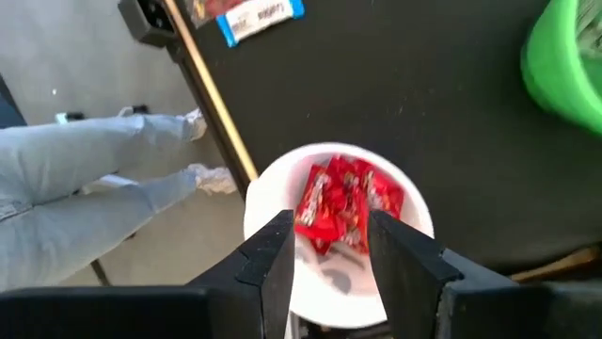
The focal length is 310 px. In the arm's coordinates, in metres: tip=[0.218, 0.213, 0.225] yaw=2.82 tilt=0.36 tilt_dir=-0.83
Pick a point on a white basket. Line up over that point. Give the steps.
White basket: at (273, 203)
Spot straight below the gripper: (374, 166)
Offset right in the image ≈ -0.094 m
Offset up in the image ≈ -0.045 m
Image right, in the arm's axes = (cos(yaw), sin(yaw)) = (cos(2.82), sin(2.82)) = (-0.949, 0.316)
Image up, in the arm's axes = (-sin(yaw), cos(yaw)) = (-0.316, -0.949)
Move = offset right * image right + offset up * image up = -0.094 * (-0.949, 0.316) + (-0.045) * (-0.316, -0.949) = (0.103, 0.013) m
New position = tip + move = (0.218, 0.213) + (0.103, 0.013) = (0.321, 0.226) m
Length of the move = sqrt(0.103^2 + 0.013^2) = 0.104 m
Lined up before the move (within 0.02 m)? 0.104 >= 0.02, so no
